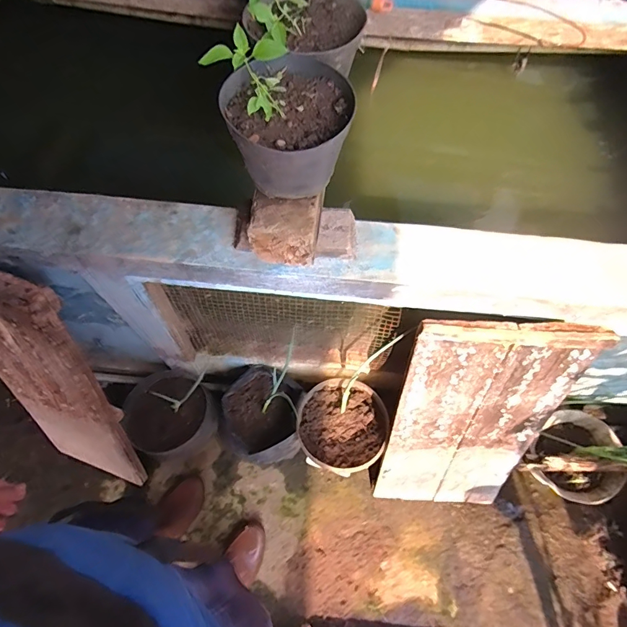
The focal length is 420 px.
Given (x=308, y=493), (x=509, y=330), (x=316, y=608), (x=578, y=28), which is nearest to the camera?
(x=509, y=330)

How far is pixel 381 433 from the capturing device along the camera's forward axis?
115.1 centimetres

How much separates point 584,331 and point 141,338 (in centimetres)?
101.6

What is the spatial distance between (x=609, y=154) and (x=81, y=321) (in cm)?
142.3

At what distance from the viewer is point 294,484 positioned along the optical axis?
4.196ft

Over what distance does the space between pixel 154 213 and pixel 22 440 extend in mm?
1121

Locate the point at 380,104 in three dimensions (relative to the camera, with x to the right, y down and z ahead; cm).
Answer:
(20.3, -63.7, 127.0)

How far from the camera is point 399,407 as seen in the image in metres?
0.93

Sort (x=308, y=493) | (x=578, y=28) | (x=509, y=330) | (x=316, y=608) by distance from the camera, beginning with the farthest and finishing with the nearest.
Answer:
(x=308, y=493), (x=316, y=608), (x=578, y=28), (x=509, y=330)

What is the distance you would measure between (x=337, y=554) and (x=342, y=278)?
0.90 meters

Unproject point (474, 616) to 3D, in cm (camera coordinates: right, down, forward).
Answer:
(44.7, 83.9, 115.5)

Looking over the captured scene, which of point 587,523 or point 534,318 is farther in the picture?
point 587,523

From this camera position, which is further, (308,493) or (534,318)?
(308,493)

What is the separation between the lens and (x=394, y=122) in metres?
1.30

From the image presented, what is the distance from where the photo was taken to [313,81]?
542 millimetres

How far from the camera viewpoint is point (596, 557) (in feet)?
4.00

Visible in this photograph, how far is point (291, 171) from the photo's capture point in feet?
1.67

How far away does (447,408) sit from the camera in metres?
0.93

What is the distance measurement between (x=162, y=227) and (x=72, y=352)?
33.7 cm

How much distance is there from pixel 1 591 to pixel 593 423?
138.3 centimetres

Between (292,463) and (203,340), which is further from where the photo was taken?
(292,463)

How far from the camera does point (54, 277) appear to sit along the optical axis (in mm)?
833

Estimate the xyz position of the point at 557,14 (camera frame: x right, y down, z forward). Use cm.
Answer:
(57.6, -70.4, 98.2)
